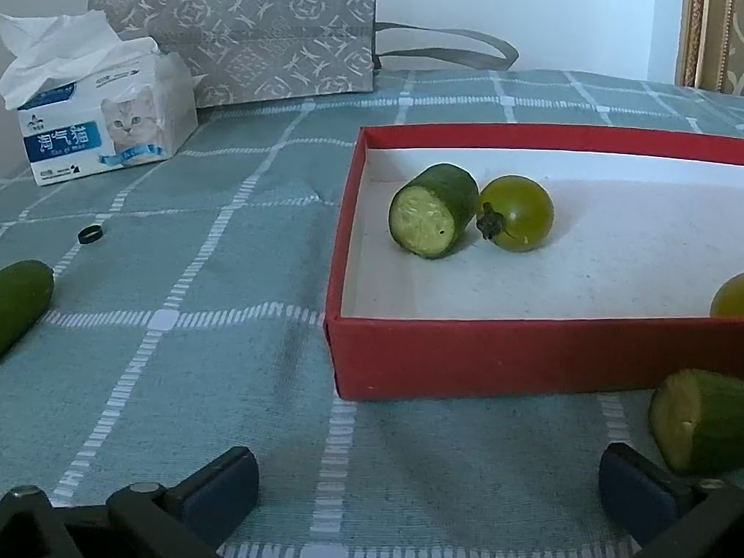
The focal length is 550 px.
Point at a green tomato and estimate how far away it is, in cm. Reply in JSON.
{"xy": [514, 210], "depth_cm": 23.4}
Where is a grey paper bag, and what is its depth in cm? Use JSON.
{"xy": [262, 37], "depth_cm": 44.3}
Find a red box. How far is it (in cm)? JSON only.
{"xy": [661, 219], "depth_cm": 28.3}
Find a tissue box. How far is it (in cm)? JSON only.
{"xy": [132, 114], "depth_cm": 34.3}
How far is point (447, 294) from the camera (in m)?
0.226
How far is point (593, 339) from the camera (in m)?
0.164
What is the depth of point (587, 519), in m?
0.142
